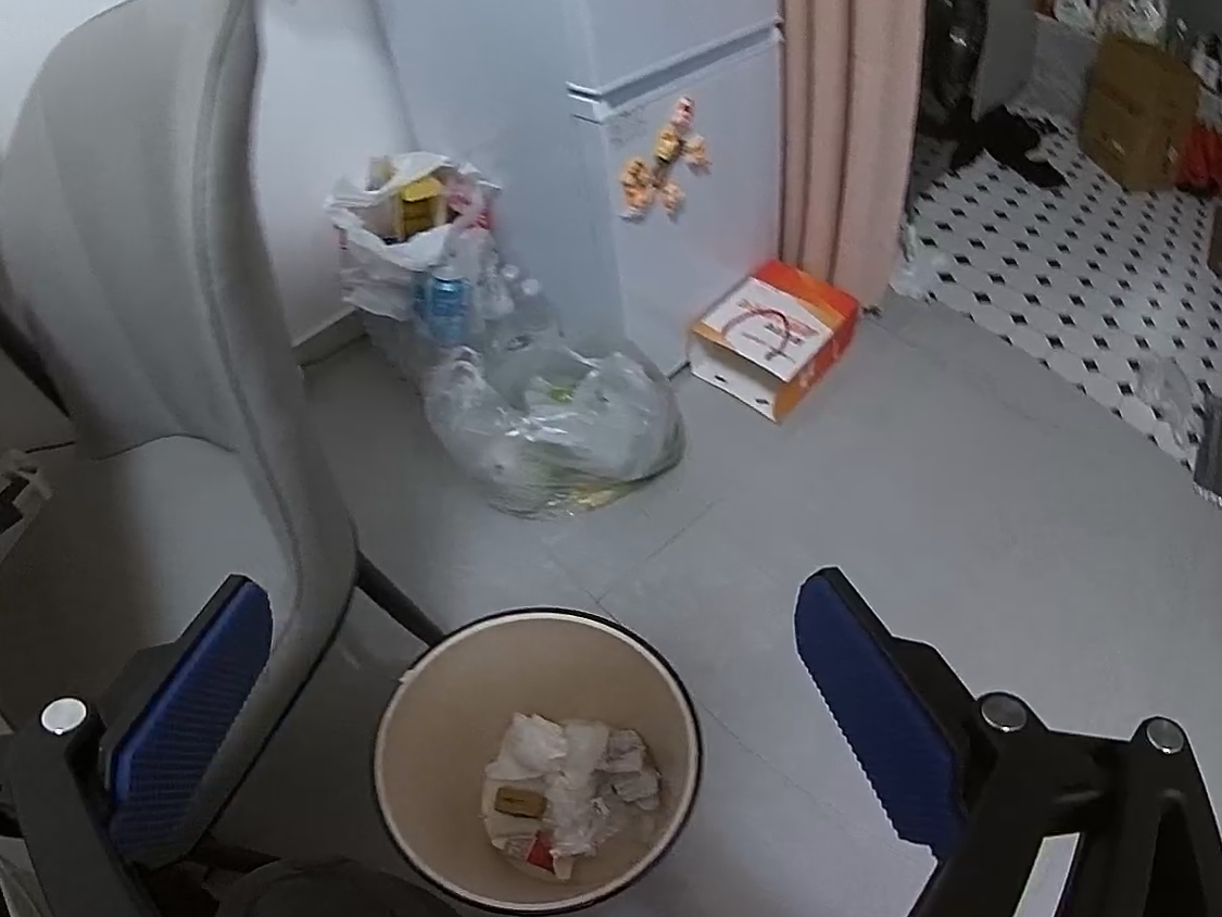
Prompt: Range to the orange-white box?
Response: The depth is 112.3 centimeters.

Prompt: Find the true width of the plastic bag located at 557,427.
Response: I'd estimate 35.4 centimeters.

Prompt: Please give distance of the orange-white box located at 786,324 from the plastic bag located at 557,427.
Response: approx 48.3 centimeters

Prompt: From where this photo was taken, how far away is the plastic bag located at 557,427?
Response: Maybe 94.9 centimeters.

